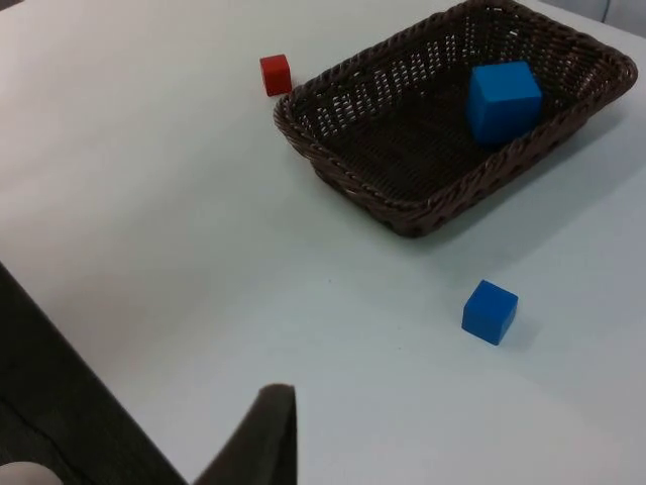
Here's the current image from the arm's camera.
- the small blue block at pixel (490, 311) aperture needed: 3 centimetres
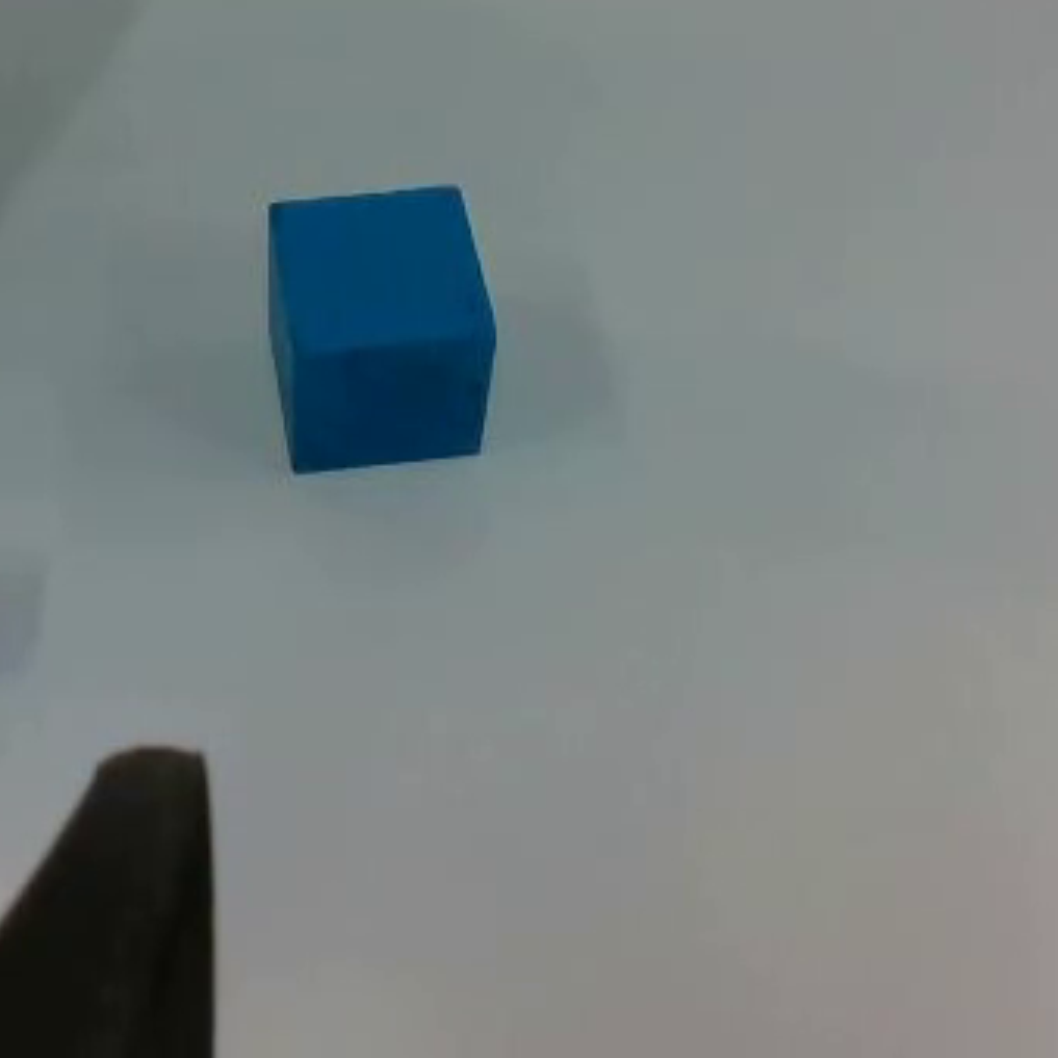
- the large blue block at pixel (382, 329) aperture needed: 5 centimetres
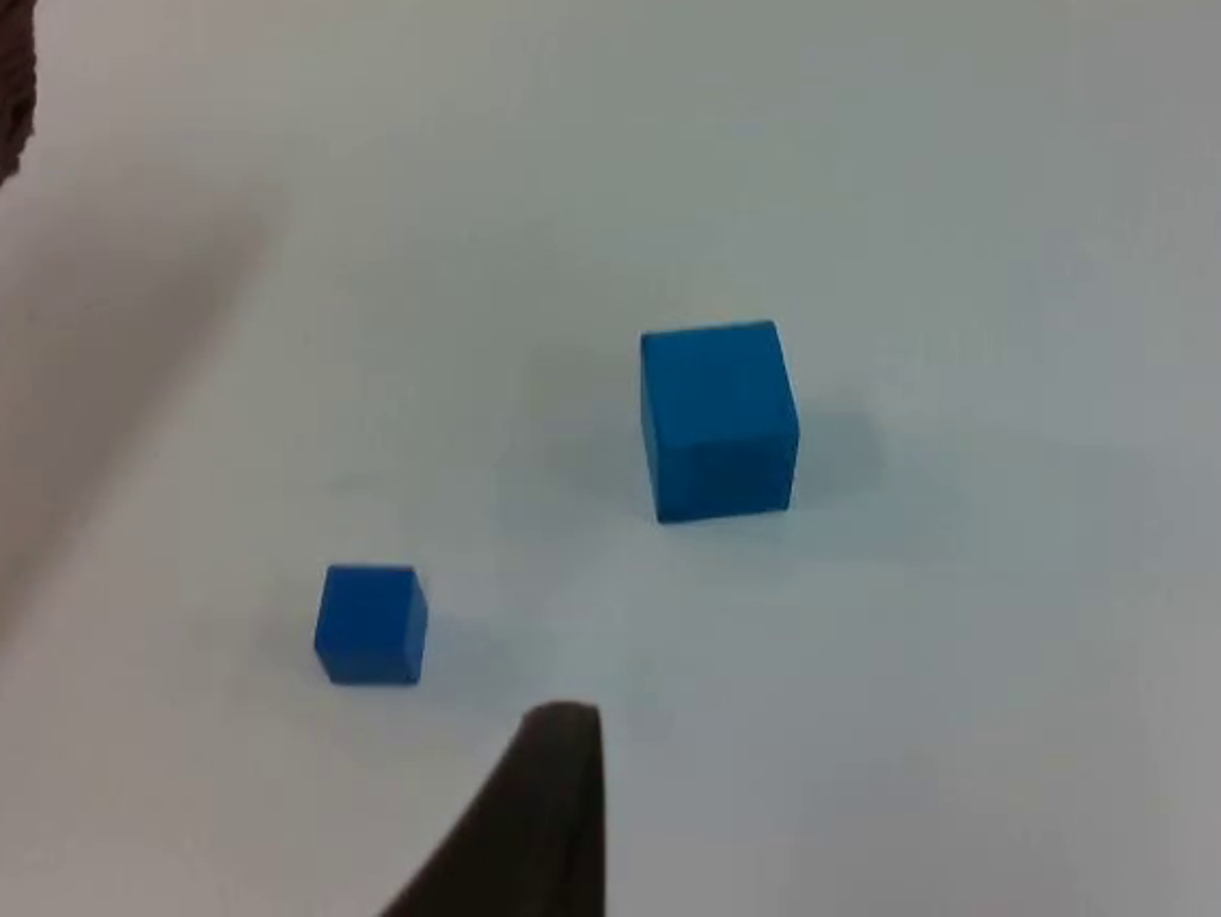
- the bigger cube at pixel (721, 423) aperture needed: 5 centimetres
